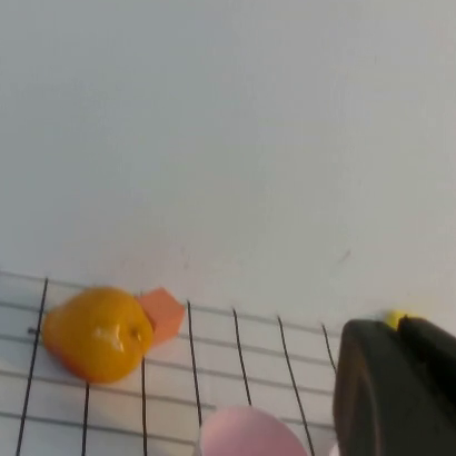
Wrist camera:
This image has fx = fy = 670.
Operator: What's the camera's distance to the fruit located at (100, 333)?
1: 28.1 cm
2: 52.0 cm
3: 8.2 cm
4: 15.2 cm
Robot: 2
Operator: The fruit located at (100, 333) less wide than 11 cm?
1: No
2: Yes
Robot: 2
